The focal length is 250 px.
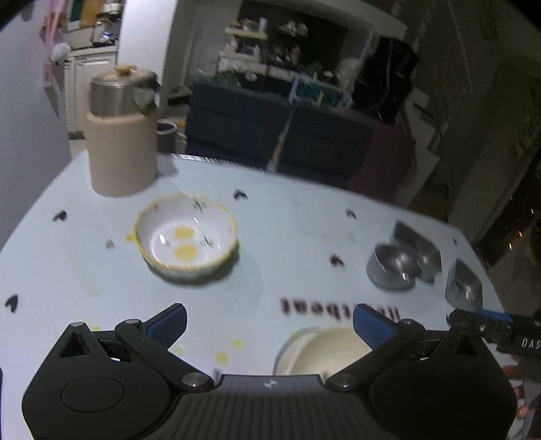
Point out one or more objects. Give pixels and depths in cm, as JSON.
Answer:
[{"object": "metal lid", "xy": [113, 99], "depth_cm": 28.7}, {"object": "cream bowl", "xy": [330, 350], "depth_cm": 27.7}]

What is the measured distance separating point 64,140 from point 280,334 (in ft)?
3.820

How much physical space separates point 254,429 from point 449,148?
303.8 cm

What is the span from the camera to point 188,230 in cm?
38.5

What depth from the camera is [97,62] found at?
50.37 inches

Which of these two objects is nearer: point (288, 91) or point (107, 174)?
point (107, 174)

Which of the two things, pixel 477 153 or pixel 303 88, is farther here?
pixel 477 153

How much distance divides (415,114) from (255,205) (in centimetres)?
207.1

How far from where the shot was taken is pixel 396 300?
421 millimetres

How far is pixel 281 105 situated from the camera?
786 millimetres

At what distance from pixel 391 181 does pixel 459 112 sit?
3.586ft

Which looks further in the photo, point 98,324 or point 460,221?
point 460,221

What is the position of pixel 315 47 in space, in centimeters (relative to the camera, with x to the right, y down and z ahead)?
(39.9, -172.3, 165.2)

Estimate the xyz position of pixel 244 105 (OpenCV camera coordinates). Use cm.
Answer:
(-8.7, -51.2, 80.9)

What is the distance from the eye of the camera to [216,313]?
31.8 centimetres

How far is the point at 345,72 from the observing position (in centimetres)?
166.3

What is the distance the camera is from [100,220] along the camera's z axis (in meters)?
0.358

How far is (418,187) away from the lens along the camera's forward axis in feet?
7.525
